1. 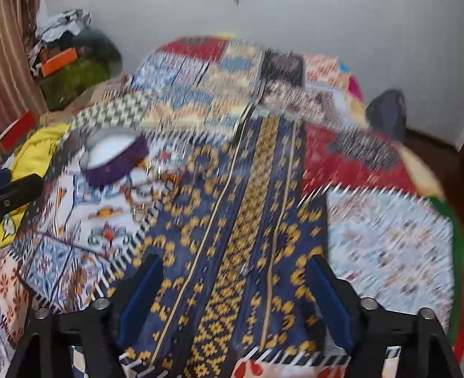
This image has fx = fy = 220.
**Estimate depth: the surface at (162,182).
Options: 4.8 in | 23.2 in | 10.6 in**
10.6 in

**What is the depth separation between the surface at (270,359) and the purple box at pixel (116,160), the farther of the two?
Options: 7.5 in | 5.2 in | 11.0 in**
5.2 in

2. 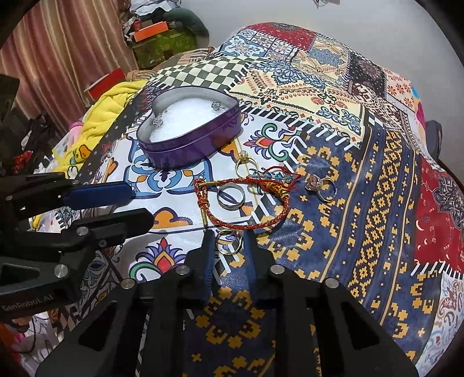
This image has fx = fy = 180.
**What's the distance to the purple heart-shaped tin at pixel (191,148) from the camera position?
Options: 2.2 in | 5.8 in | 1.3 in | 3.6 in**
5.8 in

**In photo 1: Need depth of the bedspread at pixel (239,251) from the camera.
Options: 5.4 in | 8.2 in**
8.2 in

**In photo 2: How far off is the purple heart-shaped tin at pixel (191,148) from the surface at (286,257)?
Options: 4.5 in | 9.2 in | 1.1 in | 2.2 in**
4.5 in

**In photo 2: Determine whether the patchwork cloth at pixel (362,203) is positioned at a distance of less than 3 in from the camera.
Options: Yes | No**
No

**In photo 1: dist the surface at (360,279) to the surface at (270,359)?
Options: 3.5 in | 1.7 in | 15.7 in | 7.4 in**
3.5 in

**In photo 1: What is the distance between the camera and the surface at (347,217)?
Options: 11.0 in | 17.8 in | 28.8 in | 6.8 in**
6.8 in

